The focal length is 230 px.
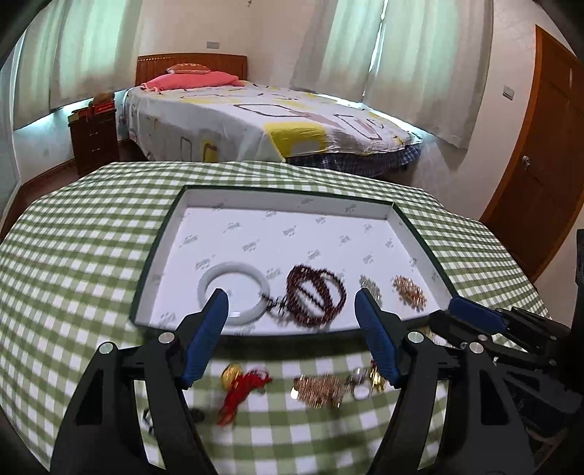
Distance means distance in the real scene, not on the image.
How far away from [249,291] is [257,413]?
0.384 feet

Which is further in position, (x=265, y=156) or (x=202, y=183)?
(x=265, y=156)

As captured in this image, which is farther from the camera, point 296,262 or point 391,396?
point 296,262

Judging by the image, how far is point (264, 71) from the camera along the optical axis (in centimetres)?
209.5

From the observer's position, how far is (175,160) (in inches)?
32.10

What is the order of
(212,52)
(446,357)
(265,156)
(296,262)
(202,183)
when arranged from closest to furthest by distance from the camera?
(446,357) → (296,262) → (202,183) → (265,156) → (212,52)

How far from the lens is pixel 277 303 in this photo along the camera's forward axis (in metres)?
0.20

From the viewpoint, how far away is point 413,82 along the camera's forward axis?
1163 mm

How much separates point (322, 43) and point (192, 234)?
210.7 centimetres

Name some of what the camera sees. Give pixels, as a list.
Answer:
- white bangle (234,289)
- tablecloth (91,234)

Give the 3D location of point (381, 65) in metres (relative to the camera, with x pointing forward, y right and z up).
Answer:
(1.262, 0.684, 1.302)

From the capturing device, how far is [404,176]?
5.297 ft

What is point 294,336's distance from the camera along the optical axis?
0.506ft

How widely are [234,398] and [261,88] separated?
7.437 ft

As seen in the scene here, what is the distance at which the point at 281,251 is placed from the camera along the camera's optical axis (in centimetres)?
26.5

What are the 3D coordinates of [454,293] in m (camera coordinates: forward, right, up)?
(0.212, 0.194, -0.069)

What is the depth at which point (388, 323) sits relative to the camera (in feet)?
0.28

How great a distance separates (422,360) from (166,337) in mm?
95
